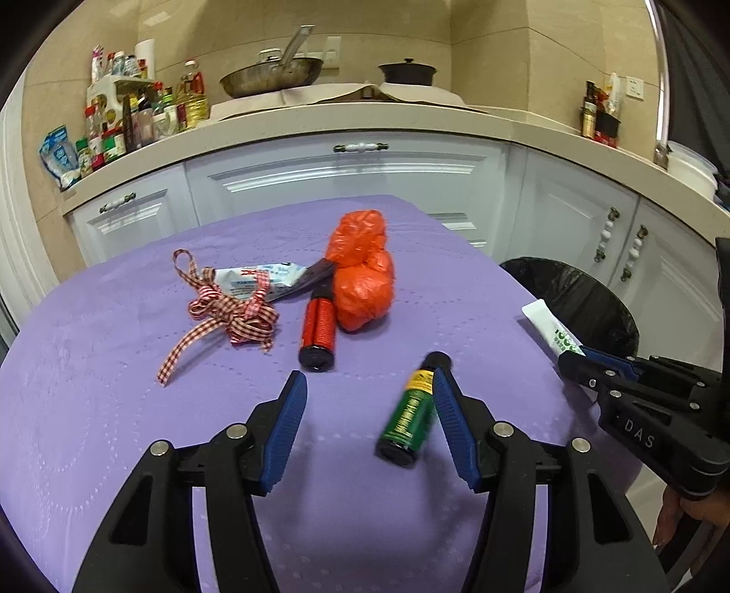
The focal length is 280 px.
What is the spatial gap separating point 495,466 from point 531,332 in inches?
6.62

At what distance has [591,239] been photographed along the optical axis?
43.6 cm

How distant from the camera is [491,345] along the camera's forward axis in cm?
19.1

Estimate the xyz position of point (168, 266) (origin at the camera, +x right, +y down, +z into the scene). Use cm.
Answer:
(-26.5, -5.3, 29.8)

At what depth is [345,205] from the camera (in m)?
0.413

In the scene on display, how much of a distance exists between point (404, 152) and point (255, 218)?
37.5 cm

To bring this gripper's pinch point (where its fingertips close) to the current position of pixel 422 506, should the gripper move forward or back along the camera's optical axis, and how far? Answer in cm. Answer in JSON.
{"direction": "back", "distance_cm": 2.0}

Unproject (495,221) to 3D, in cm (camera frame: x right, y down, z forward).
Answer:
(37.6, -25.3, 74.9)

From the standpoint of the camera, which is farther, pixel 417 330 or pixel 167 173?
pixel 167 173

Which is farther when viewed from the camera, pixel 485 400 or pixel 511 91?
pixel 511 91

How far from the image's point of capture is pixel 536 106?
0.580m

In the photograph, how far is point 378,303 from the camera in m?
0.187

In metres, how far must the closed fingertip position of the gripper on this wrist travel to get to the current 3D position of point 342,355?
0.062

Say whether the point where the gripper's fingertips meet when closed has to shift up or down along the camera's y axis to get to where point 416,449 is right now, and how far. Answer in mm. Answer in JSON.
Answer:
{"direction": "down", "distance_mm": 34}

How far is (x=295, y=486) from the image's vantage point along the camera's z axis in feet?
0.389

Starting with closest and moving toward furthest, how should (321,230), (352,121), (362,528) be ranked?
(362,528) → (321,230) → (352,121)

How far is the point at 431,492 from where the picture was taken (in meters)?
0.116

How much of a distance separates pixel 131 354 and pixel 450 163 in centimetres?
71.4

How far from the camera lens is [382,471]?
12.7cm

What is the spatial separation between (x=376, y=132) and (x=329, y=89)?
0.565 feet

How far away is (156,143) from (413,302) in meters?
0.613

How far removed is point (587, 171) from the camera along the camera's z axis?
0.394 metres

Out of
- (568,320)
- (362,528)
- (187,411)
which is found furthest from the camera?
(568,320)

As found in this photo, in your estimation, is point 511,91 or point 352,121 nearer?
point 352,121

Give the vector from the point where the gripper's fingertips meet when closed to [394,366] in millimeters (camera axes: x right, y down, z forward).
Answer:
(17, 5, 51)

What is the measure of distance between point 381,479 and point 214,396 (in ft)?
0.389

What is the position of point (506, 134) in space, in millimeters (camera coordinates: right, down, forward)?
(353, -442, 557)
